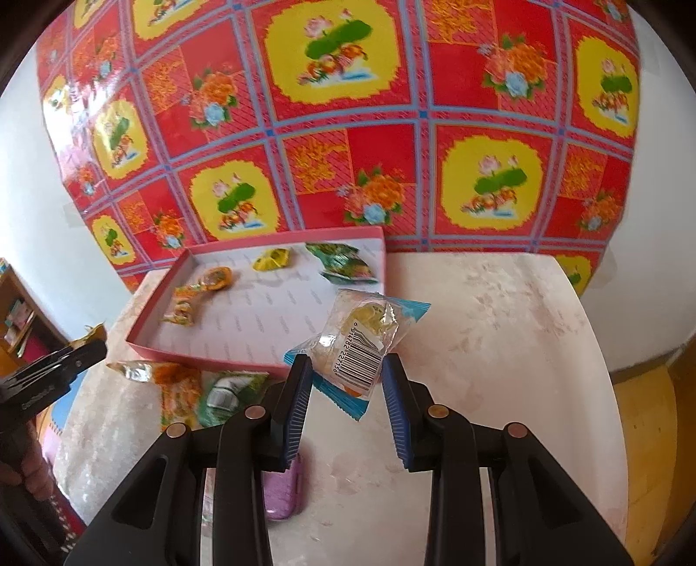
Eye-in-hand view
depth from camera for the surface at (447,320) Somewhere near 22.7cm.
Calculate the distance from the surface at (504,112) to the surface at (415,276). Just about 19.5cm.
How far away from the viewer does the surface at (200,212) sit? Around 29.7cm.
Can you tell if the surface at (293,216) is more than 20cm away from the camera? yes
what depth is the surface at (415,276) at 27.4cm, roughly.
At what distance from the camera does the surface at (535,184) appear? Roughly 21.7cm from the viewpoint.
